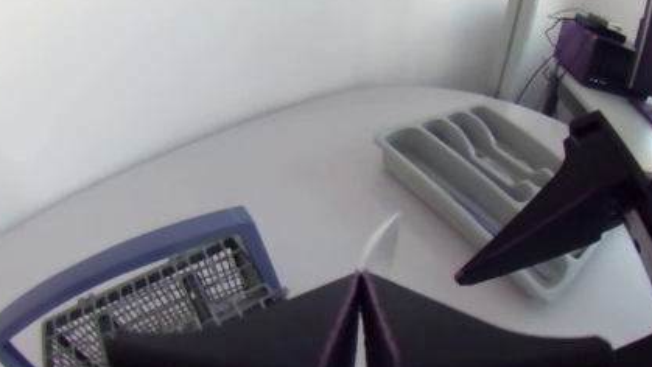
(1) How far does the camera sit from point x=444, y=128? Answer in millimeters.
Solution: 595 millimeters
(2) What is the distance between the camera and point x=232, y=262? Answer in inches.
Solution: 11.9 inches
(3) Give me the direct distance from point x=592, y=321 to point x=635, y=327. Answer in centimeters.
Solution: 8.4 centimeters
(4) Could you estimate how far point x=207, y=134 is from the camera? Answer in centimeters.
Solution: 67.8 centimeters
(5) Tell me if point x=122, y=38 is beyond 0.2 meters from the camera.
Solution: yes
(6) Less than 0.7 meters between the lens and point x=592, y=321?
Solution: yes
